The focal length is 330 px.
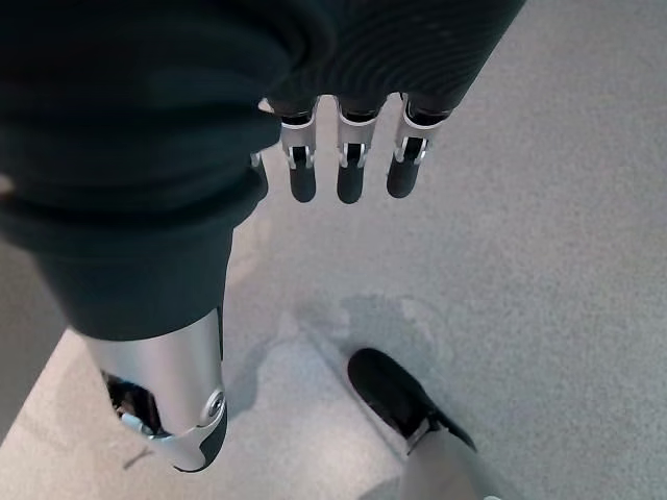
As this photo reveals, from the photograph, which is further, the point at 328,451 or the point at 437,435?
the point at 328,451

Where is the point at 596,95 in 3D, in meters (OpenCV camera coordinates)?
(0.427, -0.261, 0.502)

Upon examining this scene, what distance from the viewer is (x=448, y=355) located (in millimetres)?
466

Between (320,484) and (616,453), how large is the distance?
0.385 meters

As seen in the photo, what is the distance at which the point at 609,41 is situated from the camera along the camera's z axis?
518mm

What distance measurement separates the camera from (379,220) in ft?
1.697

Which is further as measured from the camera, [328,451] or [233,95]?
[328,451]

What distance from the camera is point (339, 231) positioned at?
52.3 cm

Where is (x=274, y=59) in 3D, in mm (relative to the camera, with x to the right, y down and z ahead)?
(-8, -38, 61)

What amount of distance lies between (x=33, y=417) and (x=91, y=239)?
0.695 m

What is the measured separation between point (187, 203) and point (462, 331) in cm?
47.8

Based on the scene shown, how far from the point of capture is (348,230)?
52.1 cm

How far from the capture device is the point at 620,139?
484 millimetres

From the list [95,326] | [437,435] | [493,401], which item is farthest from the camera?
[493,401]

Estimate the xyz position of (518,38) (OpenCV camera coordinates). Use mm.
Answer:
(330, -375, 542)

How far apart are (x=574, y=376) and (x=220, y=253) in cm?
53.4

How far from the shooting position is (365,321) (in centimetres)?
49.1

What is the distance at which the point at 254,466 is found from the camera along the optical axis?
0.481 m

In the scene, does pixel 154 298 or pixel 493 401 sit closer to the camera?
pixel 154 298

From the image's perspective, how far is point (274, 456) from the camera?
479 millimetres

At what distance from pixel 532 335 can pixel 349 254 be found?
27.6 cm

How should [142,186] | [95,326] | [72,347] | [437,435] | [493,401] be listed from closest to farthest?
[142,186], [95,326], [437,435], [493,401], [72,347]

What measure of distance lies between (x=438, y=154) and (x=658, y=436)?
1.564 ft
